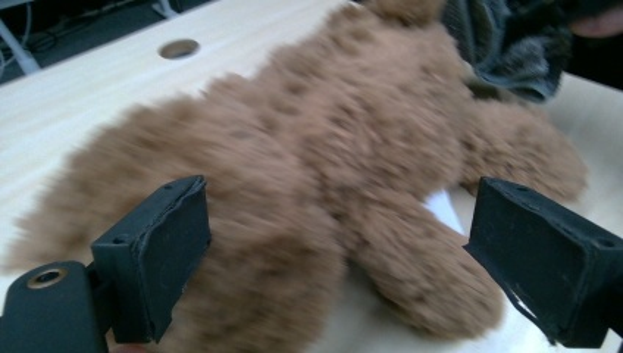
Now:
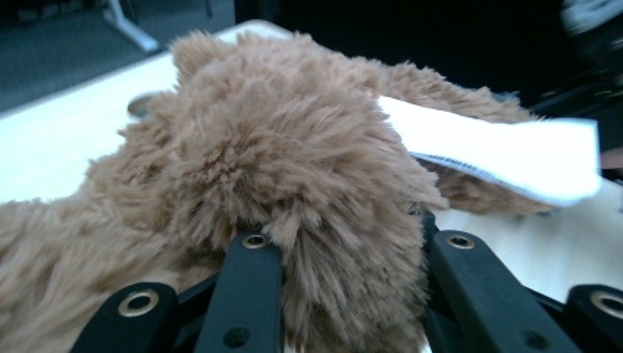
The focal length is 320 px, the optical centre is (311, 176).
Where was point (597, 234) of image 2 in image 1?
[603, 136]
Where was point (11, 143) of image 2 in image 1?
[71, 79]
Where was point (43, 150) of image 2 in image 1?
[94, 83]
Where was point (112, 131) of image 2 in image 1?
[147, 68]
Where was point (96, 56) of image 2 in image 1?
hidden
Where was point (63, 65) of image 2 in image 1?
hidden
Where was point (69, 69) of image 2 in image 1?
hidden
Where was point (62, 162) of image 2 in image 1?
[108, 90]
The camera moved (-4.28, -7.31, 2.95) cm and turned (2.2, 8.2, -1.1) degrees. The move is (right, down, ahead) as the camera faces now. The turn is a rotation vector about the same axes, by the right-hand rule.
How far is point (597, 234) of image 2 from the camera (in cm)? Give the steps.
Same point in image 1: (603, 136)
Lens distortion: small
Without the rotation = (603, 136) rotated by (-2.2, -8.2, 1.1) degrees = (528, 157)
Disparity in y = 157 - 234 = -77 px
Pixels from centre = 157 - 176 = -19 px
Depth = (focal length · move down - pixels from centre · move ahead) / disparity = (320 · (-7.31) - (-19) · 2.95) / (-77) = (-2339.2 - (-56.05)) / (-77) = -2283.15 / (-77) = 29.7 cm
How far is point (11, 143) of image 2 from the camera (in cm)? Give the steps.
Same point in image 1: (71, 79)
Lens distortion: small
Without the rotation = (71, 79) rotated by (-2.2, -8.2, 1.1) degrees = (-4, 75)
Disparity in y = 75 - 143 = -68 px
Pixels from centre = 75 - 176 = -101 px
Depth = (focal length · move down - pixels from centre · move ahead) / disparity = (320 · (-7.31) - (-101) · 2.95) / (-68) = (-2339.2 - (-297.95)) / (-68) = -2041.25 / (-68) = 30.0 cm
